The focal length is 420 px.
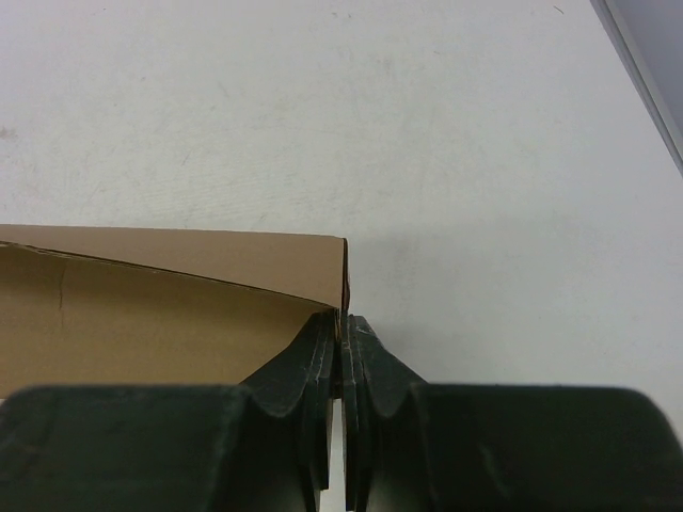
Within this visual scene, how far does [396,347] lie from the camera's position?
319 mm

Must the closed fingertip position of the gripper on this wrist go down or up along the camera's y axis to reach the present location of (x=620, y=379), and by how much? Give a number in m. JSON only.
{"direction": "down", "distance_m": 0.073}

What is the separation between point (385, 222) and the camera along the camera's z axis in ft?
1.17

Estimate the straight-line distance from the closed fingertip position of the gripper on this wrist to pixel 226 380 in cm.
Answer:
5.0

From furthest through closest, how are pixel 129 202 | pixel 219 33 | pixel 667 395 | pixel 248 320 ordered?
pixel 219 33 → pixel 129 202 → pixel 667 395 → pixel 248 320

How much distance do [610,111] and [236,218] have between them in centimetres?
36.0

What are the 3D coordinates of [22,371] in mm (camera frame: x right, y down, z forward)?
(-117, 44, 154)

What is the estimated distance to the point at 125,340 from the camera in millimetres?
158

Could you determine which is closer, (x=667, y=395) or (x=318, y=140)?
(x=667, y=395)

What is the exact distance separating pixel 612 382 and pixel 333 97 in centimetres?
33.5

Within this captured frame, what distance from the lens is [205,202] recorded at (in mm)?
368

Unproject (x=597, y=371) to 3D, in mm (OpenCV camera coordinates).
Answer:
(191, 87, 309)

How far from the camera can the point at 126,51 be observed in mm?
432

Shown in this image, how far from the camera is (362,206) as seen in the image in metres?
0.36

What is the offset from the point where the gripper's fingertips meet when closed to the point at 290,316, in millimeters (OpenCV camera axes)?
(-16, 6, 18)

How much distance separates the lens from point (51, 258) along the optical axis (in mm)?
164

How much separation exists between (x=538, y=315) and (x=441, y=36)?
0.29 metres

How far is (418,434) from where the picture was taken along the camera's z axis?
3.4cm

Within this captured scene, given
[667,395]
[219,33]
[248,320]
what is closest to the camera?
[248,320]

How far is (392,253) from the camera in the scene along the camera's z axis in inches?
13.62

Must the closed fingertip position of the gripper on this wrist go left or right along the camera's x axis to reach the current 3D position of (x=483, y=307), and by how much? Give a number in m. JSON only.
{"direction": "right", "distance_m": 0.116}

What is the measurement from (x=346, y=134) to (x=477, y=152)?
0.12 meters

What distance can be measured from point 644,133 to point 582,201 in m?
0.10

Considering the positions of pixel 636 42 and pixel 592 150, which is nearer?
pixel 592 150

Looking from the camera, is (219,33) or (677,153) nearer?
(677,153)

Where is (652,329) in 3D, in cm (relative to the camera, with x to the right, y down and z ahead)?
(24.1, 5.7, 31.9)

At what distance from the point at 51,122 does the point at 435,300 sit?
15.69 inches
